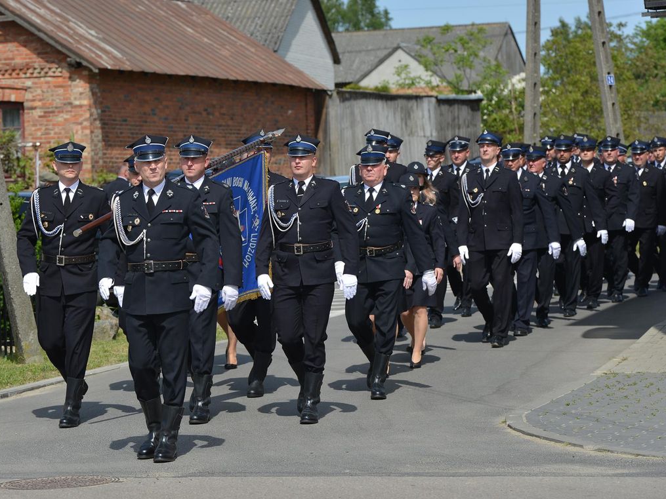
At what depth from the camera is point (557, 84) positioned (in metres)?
38.9

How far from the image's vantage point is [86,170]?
26.0 meters

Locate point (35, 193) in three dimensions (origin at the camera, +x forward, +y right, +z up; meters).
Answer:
(9.68, -2.45, 0.47)

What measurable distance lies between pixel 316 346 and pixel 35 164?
1806 centimetres

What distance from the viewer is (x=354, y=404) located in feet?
32.5

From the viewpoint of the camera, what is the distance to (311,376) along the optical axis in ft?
30.2

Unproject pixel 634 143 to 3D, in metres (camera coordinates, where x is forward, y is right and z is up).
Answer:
(17.80, 4.61, 1.63)

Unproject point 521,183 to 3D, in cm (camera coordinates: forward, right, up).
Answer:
(1377, 223, 78)

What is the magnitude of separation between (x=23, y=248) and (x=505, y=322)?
5.56m

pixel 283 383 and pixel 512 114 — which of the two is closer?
pixel 283 383

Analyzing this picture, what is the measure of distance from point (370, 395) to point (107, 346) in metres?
4.72

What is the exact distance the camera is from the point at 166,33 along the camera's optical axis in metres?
30.4

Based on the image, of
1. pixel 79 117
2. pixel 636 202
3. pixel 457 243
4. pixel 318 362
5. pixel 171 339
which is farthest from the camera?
pixel 79 117

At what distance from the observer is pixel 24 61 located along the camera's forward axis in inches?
1044

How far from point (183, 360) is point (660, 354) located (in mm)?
5542

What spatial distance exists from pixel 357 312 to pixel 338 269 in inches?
31.9

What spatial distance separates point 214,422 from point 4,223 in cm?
438

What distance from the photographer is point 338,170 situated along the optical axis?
34.6 meters

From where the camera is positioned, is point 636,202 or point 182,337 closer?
point 182,337

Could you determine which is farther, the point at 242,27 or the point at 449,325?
the point at 242,27

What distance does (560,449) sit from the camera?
787 centimetres

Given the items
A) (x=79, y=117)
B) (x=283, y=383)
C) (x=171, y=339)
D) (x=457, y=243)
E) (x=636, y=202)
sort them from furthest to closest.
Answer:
1. (x=79, y=117)
2. (x=636, y=202)
3. (x=457, y=243)
4. (x=283, y=383)
5. (x=171, y=339)

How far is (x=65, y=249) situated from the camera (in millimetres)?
9575
